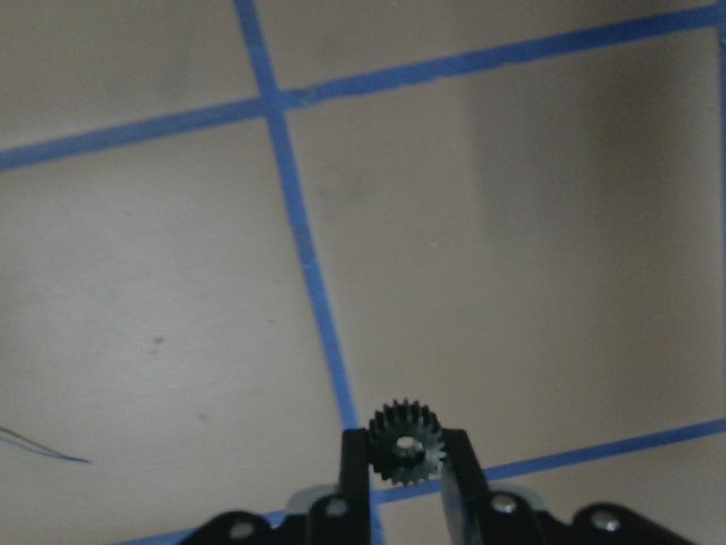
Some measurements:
[request] Please work out how wide the bearing gear is.
A. 0.009 meters B. 0.020 meters
[reply] B
[request] Tell me the distance from the viewpoint to the bearing gear.
A. 0.241 meters B. 0.145 meters C. 0.087 meters
[reply] B
[request] Please tell me the depth of the blue tape at x=689, y=19 as seen from the camera.
A. 0.468 meters B. 0.266 meters C. 0.822 meters D. 1.444 meters
[reply] B
